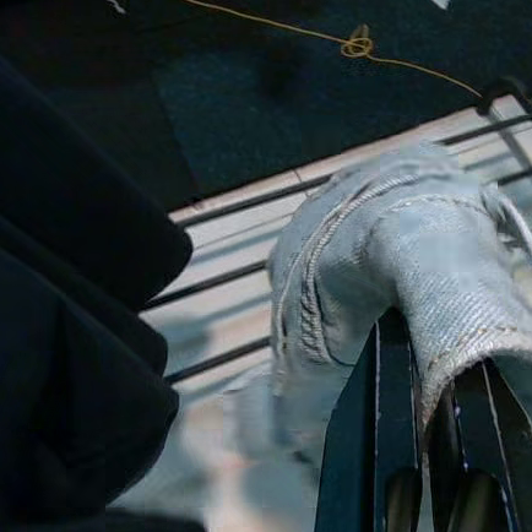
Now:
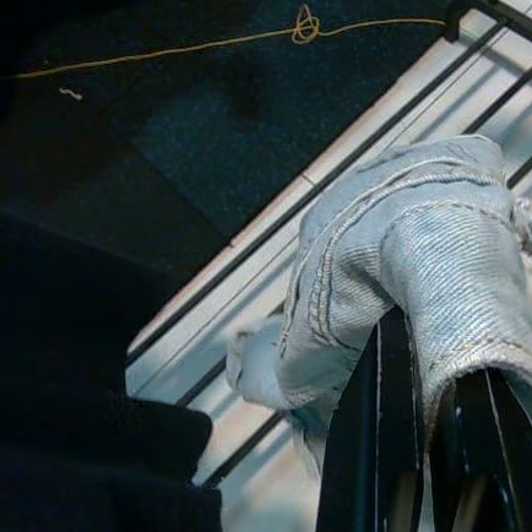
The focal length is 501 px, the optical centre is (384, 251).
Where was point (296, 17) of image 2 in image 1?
[352, 32]
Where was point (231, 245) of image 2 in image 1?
[200, 205]
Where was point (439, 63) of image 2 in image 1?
[460, 126]
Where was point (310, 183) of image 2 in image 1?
[299, 179]
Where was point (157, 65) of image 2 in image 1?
[208, 16]
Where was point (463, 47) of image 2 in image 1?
[488, 122]
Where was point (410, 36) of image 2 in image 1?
[446, 93]
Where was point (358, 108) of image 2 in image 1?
[372, 134]
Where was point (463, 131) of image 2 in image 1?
hidden
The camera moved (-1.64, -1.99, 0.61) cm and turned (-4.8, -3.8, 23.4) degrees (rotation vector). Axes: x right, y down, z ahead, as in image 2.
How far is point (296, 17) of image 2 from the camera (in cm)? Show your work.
Match in image 1: (352, 32)
Lens distortion: small
With the camera's turn undone = (352, 32) rotated by (4.8, 3.8, -23.4) degrees = (288, 9)
Shift in x = 288 - 296 = -8 px, too small to triangulate
Depth by eye ~ 107.0 cm
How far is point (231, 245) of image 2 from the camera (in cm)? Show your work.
Match in image 1: (200, 205)
Lens distortion: small
With the camera's turn undone = (200, 205) rotated by (4.8, 3.8, -23.4) degrees = (224, 234)
Shift in y = 234 - 245 = -11 px
Pixels from centre = 234 - 251 = -17 px
Depth = (focal length * move down - pixels from centre * move ahead) / shift = (501 * (-1.99) - (-17) * 0.61) / (-11) = (-996.99 - (-10.37)) / (-11) = -986.62 / (-11) = 89.7 cm
